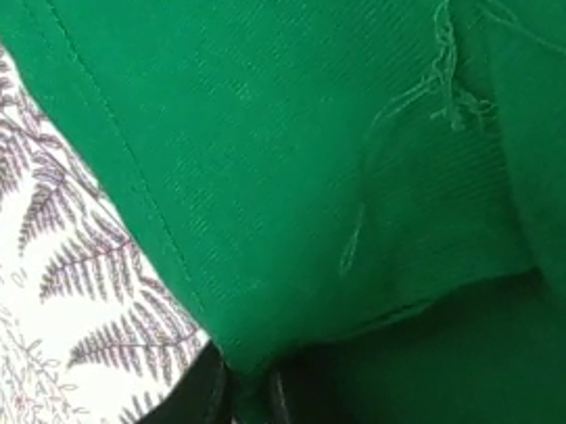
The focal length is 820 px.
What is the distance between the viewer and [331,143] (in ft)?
0.36

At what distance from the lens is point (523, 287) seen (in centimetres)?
10.6

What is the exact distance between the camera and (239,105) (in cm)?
12.1

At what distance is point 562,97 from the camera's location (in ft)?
0.29

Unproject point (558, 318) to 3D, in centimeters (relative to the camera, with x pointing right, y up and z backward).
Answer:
(3.5, -1.4, -10.4)

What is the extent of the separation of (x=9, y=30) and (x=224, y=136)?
0.06m

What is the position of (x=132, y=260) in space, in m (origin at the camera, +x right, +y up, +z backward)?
(-0.032, -0.010, -0.173)

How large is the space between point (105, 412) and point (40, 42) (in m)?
0.09

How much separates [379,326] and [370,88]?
0.04 metres

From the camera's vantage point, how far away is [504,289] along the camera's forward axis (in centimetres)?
10.8

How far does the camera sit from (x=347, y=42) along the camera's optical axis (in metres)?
0.11

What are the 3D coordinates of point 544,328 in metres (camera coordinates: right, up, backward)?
(0.034, -0.015, -0.106)

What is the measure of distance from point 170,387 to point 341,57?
97 mm

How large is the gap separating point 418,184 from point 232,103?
0.03 metres

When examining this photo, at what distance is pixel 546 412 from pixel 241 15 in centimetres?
6.8

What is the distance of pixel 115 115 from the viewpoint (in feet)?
0.46

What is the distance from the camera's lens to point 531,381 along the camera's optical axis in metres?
0.11

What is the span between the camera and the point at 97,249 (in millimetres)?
181
